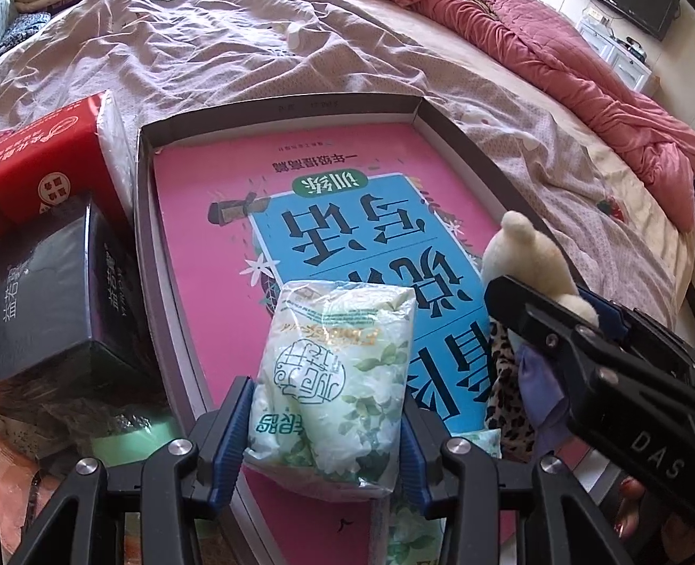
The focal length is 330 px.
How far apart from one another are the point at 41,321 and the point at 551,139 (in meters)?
0.439

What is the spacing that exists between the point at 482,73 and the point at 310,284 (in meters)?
0.565

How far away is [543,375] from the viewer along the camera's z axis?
0.107 meters

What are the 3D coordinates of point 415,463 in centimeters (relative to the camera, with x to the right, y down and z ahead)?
(1.9, 4.6, 7.4)

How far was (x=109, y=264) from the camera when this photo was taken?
102 mm

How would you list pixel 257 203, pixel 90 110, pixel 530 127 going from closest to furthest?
pixel 90 110, pixel 257 203, pixel 530 127

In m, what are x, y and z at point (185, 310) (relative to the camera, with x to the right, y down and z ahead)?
(-0.074, 0.012, 0.137)

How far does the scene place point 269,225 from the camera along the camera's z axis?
173 mm

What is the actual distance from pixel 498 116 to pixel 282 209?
1.020 feet

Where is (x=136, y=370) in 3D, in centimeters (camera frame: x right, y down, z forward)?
(-7.4, 3.0, 9.5)

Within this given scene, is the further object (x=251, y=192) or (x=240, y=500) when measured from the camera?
(x=251, y=192)

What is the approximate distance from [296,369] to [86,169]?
0.388ft

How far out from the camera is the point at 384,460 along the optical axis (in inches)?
3.42

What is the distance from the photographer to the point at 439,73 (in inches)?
13.87

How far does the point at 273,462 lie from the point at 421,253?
0.455 feet

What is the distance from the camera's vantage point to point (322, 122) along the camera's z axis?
0.227m

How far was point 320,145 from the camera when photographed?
217 millimetres

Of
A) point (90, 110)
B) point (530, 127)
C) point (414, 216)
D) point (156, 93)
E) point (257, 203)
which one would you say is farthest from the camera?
point (530, 127)

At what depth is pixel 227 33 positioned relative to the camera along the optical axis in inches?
13.11

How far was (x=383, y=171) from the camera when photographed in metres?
0.218

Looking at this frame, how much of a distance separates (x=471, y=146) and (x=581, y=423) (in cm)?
21.1

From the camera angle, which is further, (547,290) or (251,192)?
(251,192)
